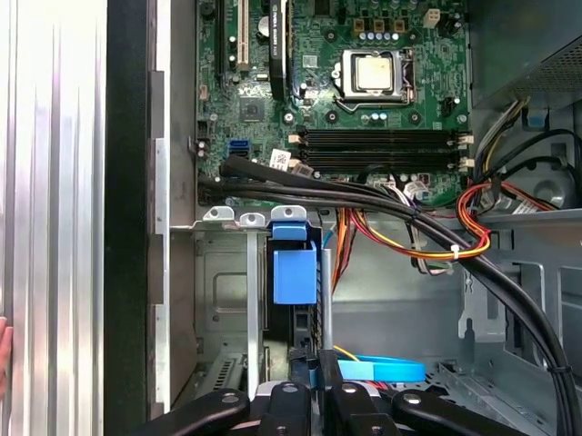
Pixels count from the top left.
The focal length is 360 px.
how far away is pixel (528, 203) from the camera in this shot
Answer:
approx. 11.1 inches
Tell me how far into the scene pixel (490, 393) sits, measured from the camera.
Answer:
approx. 11.1 inches
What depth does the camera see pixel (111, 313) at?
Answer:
approx. 6.1 inches
